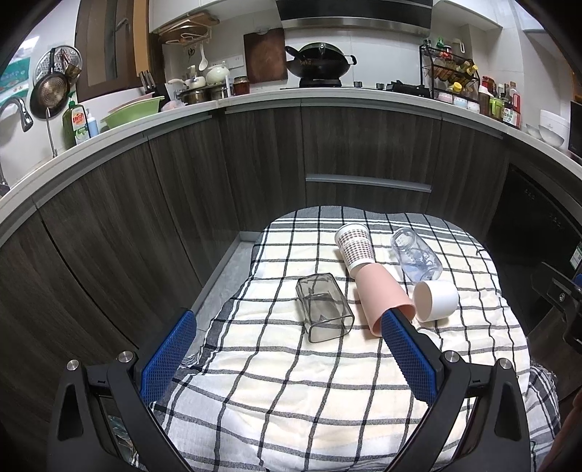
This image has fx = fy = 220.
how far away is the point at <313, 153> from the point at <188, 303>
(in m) 0.828 m.
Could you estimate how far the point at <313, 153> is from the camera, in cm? 90.2 cm.
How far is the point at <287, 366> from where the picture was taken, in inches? 11.1 in.
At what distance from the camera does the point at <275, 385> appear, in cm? 25.8 cm.
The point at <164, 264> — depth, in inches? 27.1 in.
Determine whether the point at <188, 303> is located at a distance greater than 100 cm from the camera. No.
